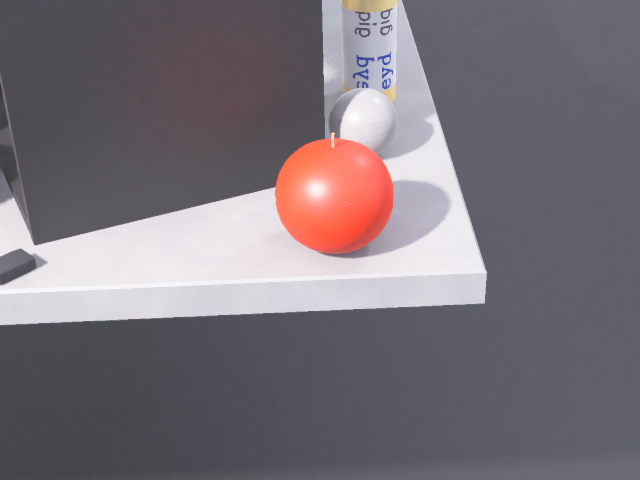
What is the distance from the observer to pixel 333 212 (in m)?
0.717

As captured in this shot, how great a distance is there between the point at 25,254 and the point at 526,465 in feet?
2.964

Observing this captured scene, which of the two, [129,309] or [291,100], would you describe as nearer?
[129,309]

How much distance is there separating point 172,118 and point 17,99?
0.112 metres

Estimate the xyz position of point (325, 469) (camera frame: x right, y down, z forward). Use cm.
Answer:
(0.7, 31.1, 145.9)

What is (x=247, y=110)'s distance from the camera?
2.634ft

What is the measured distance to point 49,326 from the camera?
175.0 cm

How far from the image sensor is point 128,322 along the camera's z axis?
175.4 centimetres

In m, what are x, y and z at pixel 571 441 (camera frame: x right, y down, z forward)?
(0.349, 0.280, 1.494)

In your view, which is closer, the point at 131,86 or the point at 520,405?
the point at 131,86

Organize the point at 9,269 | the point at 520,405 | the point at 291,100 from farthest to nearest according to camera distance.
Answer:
the point at 520,405 > the point at 291,100 > the point at 9,269

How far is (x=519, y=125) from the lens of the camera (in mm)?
2328

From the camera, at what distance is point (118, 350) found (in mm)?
1692

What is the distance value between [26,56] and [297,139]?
0.219 metres

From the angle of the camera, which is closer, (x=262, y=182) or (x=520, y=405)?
(x=262, y=182)

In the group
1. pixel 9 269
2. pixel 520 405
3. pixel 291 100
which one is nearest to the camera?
pixel 9 269

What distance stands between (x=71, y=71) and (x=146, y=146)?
8.1cm

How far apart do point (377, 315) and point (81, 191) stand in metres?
1.025

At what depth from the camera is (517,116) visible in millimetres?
2366

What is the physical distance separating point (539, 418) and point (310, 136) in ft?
2.747

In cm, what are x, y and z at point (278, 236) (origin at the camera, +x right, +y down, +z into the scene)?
(-3.0, -0.3, 78.5)

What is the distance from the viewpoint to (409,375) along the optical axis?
5.325 feet

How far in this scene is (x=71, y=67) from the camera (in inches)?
28.69
